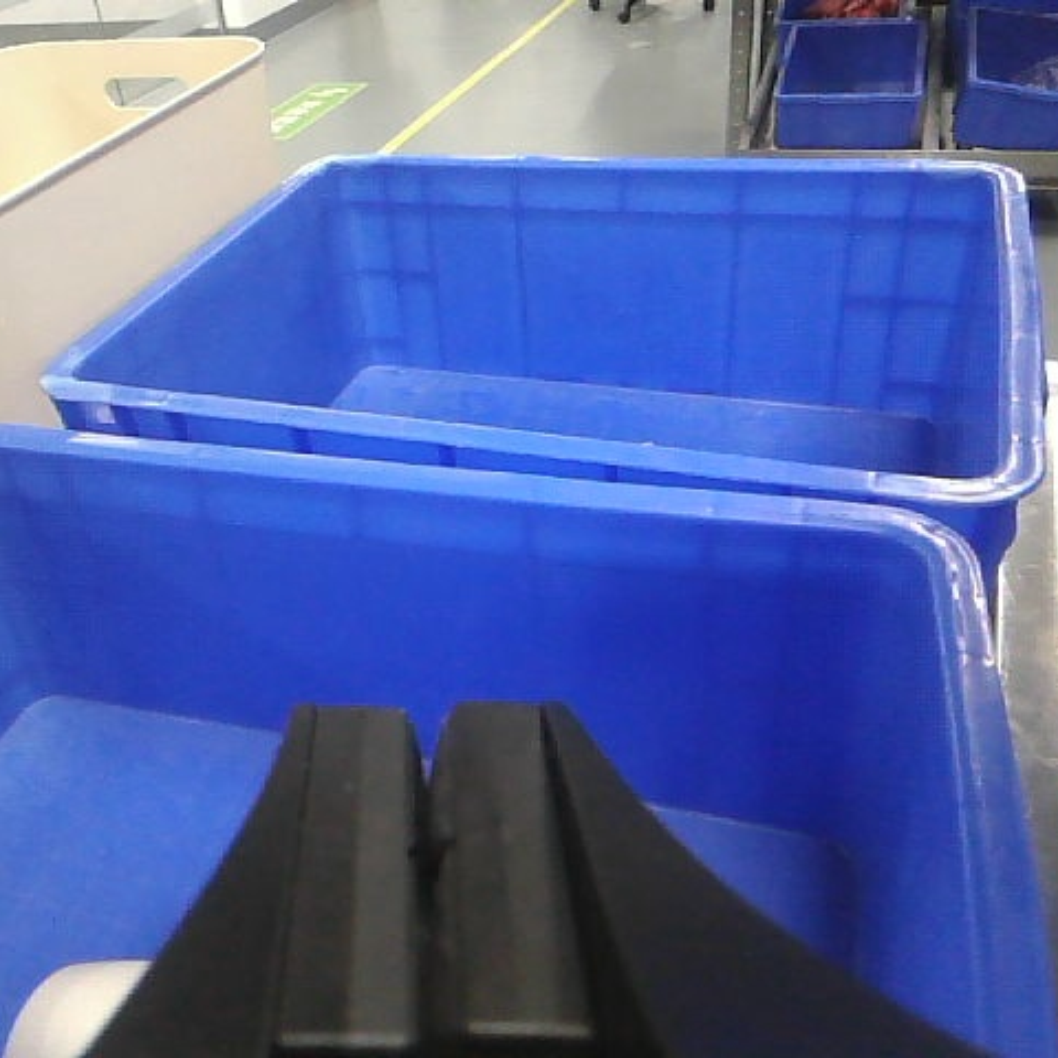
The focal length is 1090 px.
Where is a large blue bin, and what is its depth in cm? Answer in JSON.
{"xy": [408, 309], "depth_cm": 75.1}
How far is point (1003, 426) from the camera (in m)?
0.384
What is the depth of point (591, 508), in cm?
37.3
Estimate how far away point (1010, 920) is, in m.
0.234
